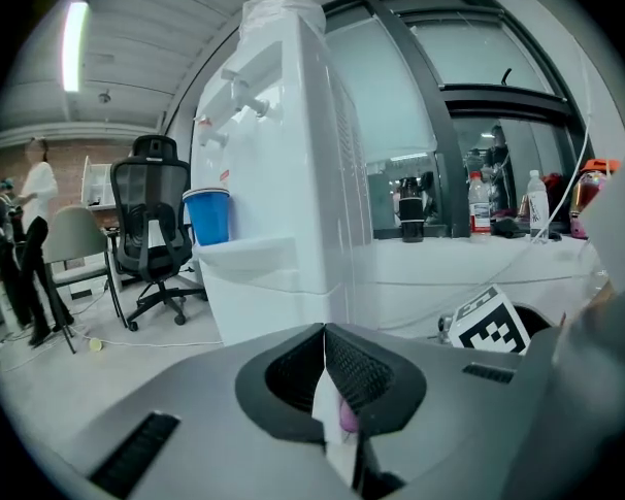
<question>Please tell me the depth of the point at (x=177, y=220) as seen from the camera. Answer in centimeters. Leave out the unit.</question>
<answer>85.2</answer>
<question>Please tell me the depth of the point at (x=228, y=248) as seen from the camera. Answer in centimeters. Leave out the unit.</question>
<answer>16.2</answer>
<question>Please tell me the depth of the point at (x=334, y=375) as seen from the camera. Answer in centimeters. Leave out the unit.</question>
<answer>8.7</answer>
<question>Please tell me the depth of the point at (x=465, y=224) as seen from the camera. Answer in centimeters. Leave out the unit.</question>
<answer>44.0</answer>
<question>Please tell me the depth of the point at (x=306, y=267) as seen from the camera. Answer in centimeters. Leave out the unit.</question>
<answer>14.7</answer>
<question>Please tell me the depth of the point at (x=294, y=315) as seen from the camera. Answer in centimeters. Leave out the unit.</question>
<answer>16.7</answer>
